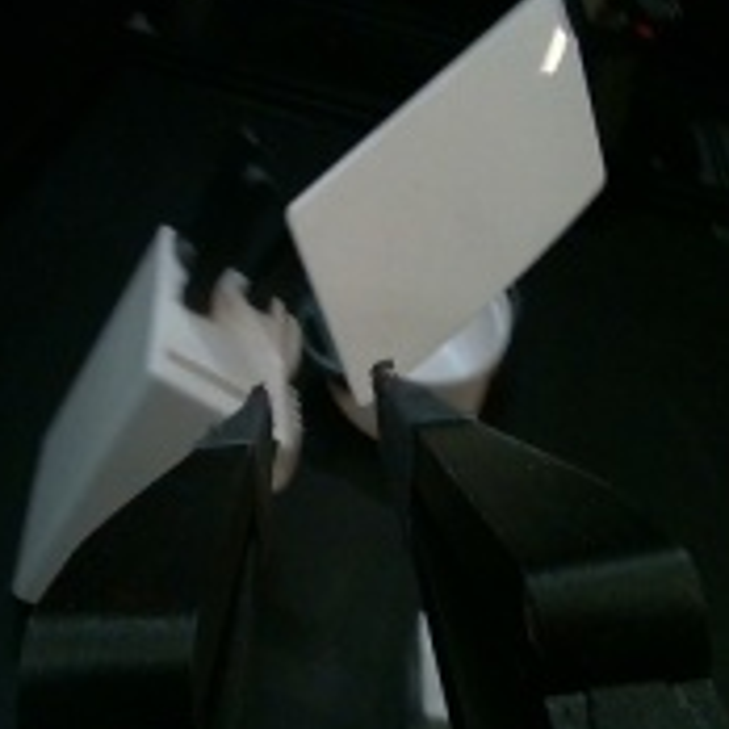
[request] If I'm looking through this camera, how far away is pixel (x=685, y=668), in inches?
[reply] about 3.0 in
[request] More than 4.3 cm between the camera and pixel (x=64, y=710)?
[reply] yes
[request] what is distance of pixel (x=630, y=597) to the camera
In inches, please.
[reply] about 3.1 in
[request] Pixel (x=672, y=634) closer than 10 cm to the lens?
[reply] yes
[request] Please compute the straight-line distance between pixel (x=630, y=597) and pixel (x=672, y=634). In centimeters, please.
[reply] about 0.5 cm
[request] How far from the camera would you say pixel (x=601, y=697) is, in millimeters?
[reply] about 76 mm
